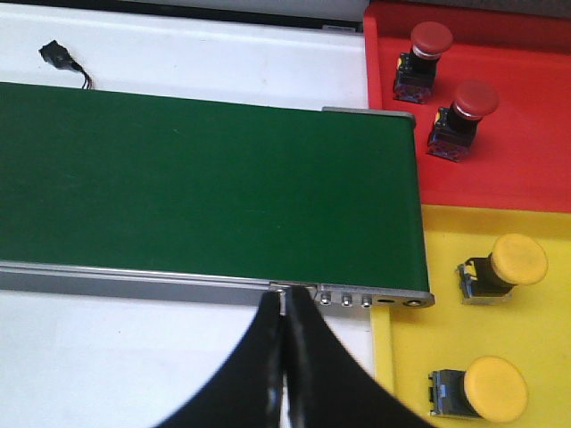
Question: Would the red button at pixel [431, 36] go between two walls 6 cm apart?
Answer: yes

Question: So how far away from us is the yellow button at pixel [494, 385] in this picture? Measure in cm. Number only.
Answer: 26.5

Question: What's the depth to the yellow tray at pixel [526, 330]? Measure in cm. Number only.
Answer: 35.9

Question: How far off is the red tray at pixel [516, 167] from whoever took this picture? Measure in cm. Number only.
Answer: 43.3

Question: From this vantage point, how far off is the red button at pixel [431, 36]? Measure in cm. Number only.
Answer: 40.2

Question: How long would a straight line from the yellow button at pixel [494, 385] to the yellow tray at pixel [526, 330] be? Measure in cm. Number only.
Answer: 11.8

